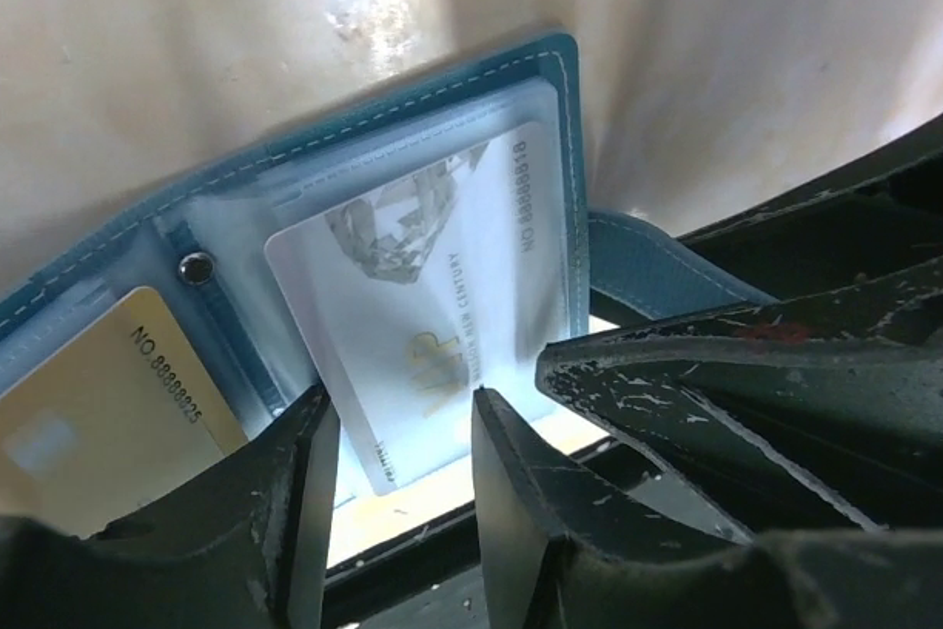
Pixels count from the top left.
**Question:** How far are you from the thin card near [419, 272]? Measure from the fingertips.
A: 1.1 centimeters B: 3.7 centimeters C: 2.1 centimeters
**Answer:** B

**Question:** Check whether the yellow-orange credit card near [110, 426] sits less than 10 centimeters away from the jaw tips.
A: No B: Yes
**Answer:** B

